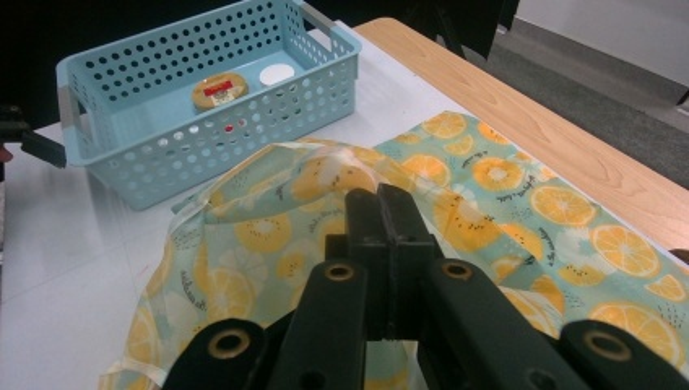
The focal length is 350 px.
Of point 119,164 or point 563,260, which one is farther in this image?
point 119,164

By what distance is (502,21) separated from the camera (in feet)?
5.63

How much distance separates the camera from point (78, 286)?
0.31 metres

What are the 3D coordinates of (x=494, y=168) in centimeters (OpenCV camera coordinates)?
(15.0, -2.6, 34.9)

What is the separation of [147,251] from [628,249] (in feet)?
1.36

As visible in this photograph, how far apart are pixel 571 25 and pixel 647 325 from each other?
1.64m

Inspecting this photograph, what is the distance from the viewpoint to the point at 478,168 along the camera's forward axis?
35.2 cm

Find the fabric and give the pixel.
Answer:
(268,220)

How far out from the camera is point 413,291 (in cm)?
8.1

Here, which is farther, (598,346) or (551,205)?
(551,205)

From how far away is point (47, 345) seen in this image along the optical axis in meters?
0.28

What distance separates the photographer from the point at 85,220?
361mm

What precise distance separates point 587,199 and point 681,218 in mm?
100

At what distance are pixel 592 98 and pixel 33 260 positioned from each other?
1.68m

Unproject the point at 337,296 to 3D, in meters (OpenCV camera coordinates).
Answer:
(-0.001, 0.019, 0.065)

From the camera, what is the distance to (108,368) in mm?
268

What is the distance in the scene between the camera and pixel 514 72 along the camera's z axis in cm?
150.6

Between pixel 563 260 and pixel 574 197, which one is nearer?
pixel 563 260
